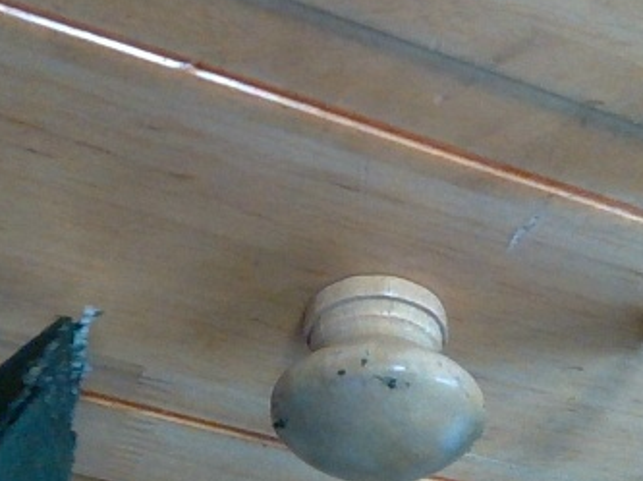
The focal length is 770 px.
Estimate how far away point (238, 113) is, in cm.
8.2
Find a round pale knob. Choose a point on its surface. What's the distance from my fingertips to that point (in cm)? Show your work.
Where the fingertips would meet: at (351, 337), depth ≈ 10.0 cm
Round pale knob: at (377, 408), depth ≈ 8.6 cm
Ahead = object depth − fingertip depth = 8.6 − 10.0 = -1.4 cm
Right of the fingertips ≈ 0.2 cm
Down from the fingertips ≈ 0.5 cm
Distance = √(ahead² + right² + down²) = √((-1.4)² + 0.2² + 0.5²) = 1.5 cm
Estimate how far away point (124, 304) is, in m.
0.106
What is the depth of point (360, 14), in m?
0.073
